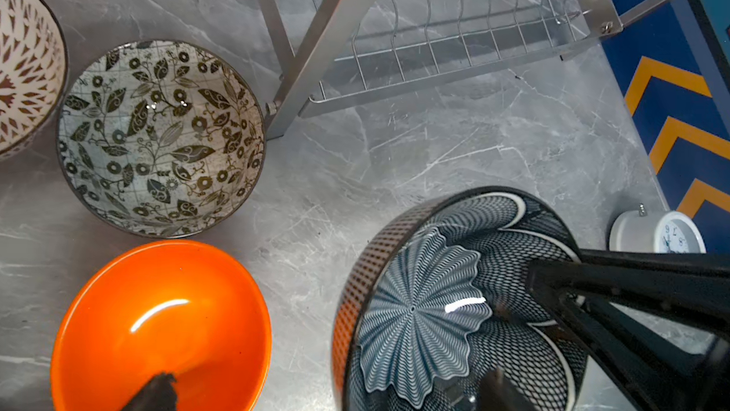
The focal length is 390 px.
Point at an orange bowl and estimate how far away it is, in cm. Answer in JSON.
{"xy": [160, 342], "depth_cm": 24.7}
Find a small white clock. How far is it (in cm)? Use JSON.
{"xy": [659, 232], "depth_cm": 39.1}
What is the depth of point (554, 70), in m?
0.46
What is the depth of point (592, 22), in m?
0.43
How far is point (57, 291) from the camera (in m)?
0.25
